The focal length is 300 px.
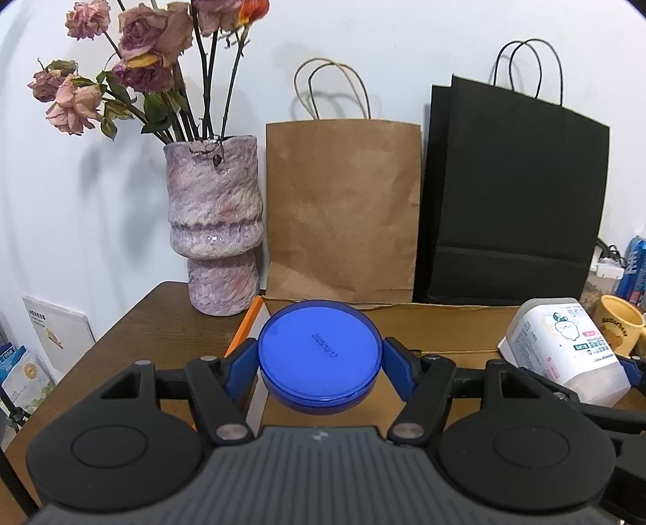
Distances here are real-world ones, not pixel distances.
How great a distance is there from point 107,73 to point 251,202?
28.8cm

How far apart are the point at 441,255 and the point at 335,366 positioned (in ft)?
0.81

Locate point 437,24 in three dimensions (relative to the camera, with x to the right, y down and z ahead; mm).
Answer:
(170, -358, 305)

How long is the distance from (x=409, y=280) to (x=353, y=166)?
6.53 inches

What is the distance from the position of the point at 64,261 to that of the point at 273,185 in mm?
626

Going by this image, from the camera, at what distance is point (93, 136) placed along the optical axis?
1.416ft

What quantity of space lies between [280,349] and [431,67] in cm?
42.1

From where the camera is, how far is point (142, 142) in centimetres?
43.3

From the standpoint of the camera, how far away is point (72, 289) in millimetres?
599

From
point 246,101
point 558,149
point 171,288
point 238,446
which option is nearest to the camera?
point 238,446

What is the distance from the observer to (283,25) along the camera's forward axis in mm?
334

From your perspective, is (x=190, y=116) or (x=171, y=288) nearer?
(x=190, y=116)

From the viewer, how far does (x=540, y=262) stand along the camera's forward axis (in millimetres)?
318

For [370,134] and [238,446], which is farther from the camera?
[370,134]

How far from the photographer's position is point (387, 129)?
13.32 inches

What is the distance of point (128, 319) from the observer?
1.273 feet

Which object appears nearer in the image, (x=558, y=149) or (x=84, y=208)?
(x=558, y=149)

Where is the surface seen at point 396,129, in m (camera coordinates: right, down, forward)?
(0.093, -0.175, 0.338)

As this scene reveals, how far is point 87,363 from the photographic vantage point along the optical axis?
0.946 ft

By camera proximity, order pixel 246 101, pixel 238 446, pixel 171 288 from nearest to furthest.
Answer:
pixel 238 446, pixel 246 101, pixel 171 288

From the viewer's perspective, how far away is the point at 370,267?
15.29 inches

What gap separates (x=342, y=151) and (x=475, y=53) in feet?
0.88

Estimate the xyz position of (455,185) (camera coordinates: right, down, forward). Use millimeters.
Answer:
(150, -94, 304)
